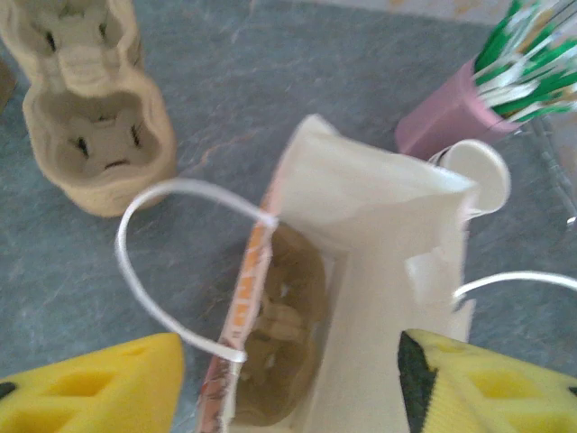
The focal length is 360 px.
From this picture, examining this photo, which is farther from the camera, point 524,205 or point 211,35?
point 524,205

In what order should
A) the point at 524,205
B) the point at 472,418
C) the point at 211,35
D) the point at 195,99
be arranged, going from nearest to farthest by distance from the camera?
the point at 472,418, the point at 195,99, the point at 211,35, the point at 524,205

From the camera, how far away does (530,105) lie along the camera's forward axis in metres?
0.379

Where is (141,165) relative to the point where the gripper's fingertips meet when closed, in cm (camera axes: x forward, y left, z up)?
(23.4, 13.3, 8.3)

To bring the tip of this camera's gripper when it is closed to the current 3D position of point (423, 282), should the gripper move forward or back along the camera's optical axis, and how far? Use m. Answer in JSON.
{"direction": "forward", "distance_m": 0.109}

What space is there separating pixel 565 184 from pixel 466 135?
34.2cm

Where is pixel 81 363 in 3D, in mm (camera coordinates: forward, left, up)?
(73, 42, -31)

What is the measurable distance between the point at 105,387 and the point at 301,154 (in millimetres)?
161

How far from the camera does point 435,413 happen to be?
0.070m

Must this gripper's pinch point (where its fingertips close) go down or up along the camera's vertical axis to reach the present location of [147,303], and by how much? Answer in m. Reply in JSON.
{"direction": "down", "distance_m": 0.060}

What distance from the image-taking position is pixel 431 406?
0.073 m

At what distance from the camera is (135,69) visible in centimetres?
30.7

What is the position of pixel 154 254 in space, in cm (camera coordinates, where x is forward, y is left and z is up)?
(41.2, 15.1, -4.4)

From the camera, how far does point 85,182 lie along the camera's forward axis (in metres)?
0.281

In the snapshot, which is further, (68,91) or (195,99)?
(195,99)

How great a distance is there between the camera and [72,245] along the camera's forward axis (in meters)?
0.390

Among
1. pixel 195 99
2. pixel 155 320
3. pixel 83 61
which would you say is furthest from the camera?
pixel 195 99

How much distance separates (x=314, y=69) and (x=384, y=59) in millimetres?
136

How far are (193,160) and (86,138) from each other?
15.0 cm

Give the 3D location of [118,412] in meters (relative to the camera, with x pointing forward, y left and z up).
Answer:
(0.063, 0.030, -0.035)

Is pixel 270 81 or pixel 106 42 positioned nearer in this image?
pixel 106 42

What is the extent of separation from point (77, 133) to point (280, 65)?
0.320 m

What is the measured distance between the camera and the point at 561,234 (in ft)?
2.000

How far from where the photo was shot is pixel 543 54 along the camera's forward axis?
411 mm

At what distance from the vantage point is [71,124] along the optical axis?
1.027 ft

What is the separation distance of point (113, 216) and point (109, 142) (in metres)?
0.083

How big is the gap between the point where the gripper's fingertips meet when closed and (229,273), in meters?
0.346
